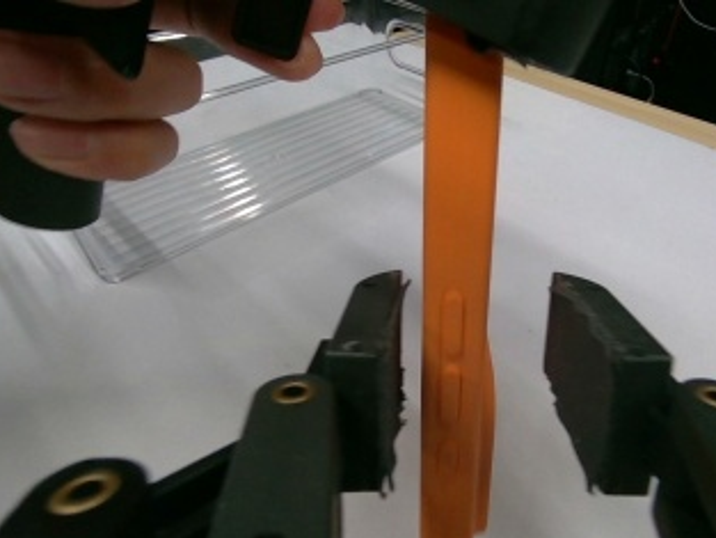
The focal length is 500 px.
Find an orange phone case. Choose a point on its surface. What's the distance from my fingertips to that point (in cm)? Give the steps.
Where the fingertips would meet: at (467, 303), depth ≈ 11.2 cm
Orange phone case: at (463, 85), depth ≈ 7.1 cm
Ahead = object depth - fingertip depth = 7.1 - 11.2 = -4.1 cm
Right of the fingertips ≈ -0.4 cm
Down from the fingertips ≈ -3.4 cm
Total distance = sqrt(ahead^2 + right^2 + down^2) = sqrt((-4.1)^2 + (-0.4)^2 + (-3.4)^2) = 5.3 cm
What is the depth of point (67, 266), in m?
0.246
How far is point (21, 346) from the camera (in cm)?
20.9
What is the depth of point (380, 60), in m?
0.463
